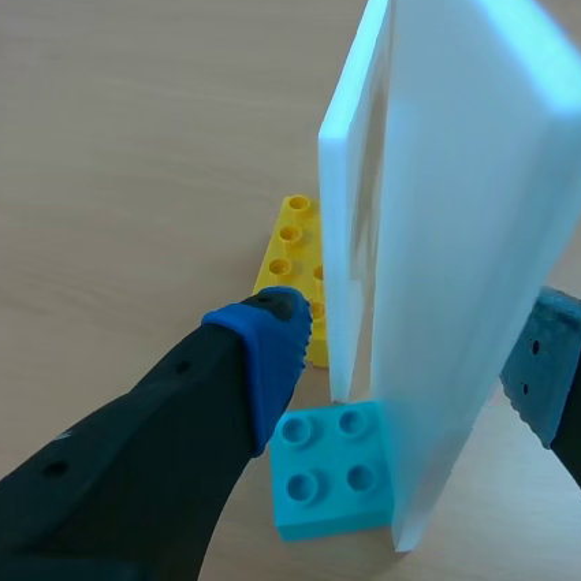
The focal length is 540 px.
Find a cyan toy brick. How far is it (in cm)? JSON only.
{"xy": [331, 472], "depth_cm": 14.8}
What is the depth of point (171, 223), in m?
0.229
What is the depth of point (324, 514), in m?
0.142
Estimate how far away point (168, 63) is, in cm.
30.2
